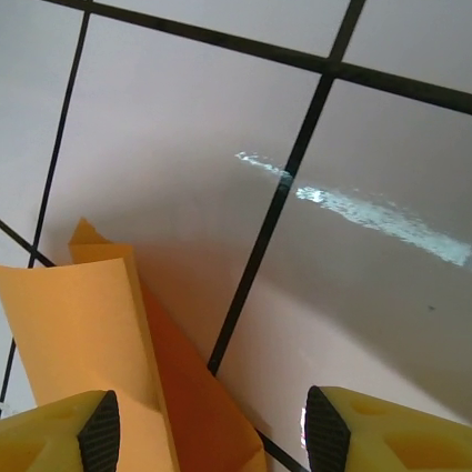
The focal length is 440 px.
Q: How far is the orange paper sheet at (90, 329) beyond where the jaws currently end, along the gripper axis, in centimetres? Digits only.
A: 2.4
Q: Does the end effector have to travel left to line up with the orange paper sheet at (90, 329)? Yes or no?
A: yes
